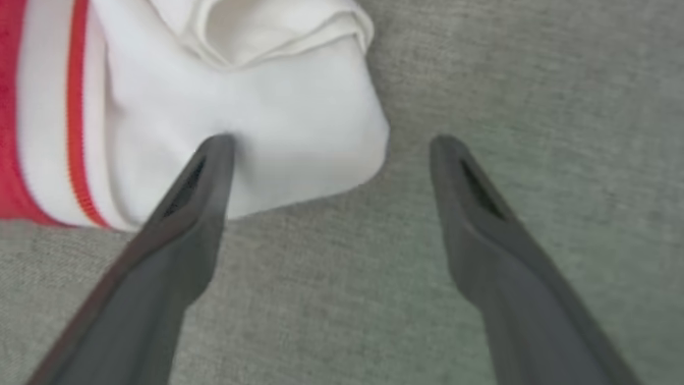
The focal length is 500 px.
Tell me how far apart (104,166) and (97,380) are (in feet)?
0.191

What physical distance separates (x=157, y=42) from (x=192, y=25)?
11 mm

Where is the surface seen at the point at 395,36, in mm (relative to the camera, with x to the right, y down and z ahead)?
(13, -38, 118)

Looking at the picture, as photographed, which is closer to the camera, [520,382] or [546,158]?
[520,382]

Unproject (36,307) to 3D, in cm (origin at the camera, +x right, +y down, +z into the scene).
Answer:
(-8.6, 3.2, 14.1)

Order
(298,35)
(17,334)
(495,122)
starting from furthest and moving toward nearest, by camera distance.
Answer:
1. (17,334)
2. (495,122)
3. (298,35)

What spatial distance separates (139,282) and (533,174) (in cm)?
9.0

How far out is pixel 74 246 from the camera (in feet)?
0.445

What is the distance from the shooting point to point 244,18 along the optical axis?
0.097 meters

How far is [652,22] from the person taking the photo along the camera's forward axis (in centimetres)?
11.3

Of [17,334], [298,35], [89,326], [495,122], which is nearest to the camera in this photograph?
[89,326]

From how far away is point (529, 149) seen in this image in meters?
0.119

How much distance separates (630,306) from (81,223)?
130 mm

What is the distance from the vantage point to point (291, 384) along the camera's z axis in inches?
5.33

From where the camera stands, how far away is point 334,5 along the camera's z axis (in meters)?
0.098

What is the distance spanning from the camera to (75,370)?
0.062 meters

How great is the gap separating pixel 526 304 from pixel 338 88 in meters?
0.054

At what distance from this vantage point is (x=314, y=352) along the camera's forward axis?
0.133 m

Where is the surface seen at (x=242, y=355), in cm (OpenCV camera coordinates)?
(-2.6, 4.2, 13.6)

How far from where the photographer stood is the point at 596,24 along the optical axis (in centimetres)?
11.4

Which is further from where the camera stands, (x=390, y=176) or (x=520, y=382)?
(x=390, y=176)

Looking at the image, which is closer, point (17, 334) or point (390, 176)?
point (390, 176)
